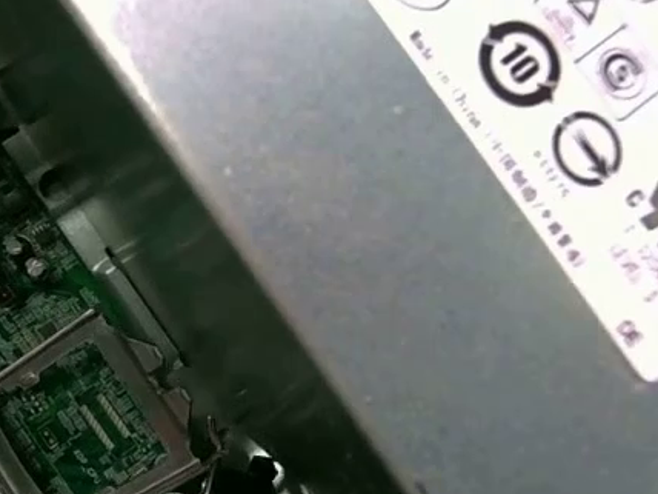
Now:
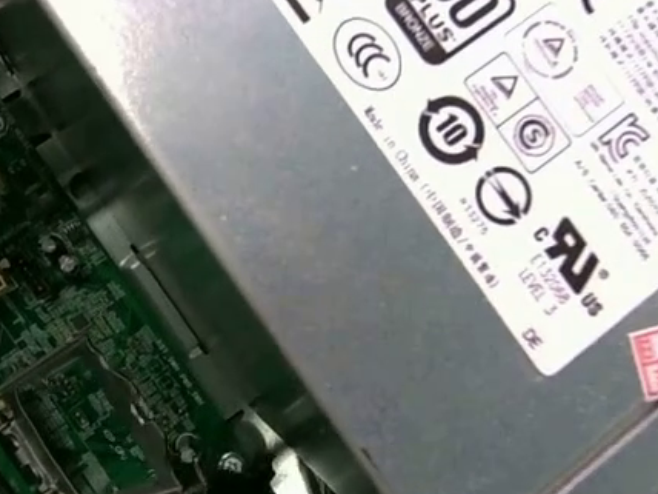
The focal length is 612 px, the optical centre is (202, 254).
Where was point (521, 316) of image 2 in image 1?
[615, 304]
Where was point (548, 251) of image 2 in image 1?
[644, 221]
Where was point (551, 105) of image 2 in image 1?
[641, 36]
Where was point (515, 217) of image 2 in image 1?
[602, 176]
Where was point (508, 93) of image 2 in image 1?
[587, 19]
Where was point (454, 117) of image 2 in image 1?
[522, 48]
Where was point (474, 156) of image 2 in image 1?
[548, 97]
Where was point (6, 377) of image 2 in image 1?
out of view
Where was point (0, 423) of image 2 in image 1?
out of view
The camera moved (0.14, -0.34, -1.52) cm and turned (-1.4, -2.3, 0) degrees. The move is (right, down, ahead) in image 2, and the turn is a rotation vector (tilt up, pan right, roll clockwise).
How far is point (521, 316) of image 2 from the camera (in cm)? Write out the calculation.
Same point in image 1: (615, 304)
Lens distortion: too large to triangulate
Depth: about 5.9 cm
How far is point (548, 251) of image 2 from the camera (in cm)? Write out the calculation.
Same point in image 1: (644, 221)
Lens distortion: too large to triangulate
Depth: about 6.0 cm
